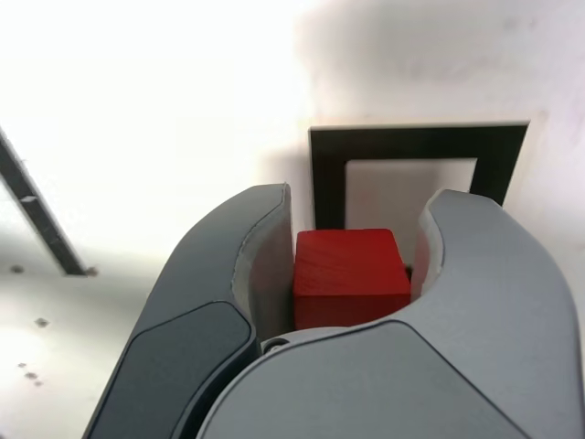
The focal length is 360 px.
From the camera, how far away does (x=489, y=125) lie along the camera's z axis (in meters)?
0.159

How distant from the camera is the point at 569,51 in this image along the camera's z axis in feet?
0.453

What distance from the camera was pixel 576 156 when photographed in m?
0.162

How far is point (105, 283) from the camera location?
0.265 meters

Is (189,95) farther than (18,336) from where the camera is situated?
No

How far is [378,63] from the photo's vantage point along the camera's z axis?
5.89 inches

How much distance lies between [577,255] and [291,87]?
0.180m

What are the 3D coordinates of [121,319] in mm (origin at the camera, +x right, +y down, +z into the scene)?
(-138, 82, 291)

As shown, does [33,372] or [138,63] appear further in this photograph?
[33,372]

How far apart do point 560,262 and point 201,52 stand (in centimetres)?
21.9

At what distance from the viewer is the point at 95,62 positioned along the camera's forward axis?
6.51 inches

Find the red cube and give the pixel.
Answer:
(349, 273)

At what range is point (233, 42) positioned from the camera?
0.500ft

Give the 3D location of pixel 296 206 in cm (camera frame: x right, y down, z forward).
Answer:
(0.4, -0.8, 20.0)

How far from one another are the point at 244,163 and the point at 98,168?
87 mm

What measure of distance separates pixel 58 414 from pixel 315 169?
47.4 cm

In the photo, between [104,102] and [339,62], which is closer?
[339,62]

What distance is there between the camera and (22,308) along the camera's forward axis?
0.302 m
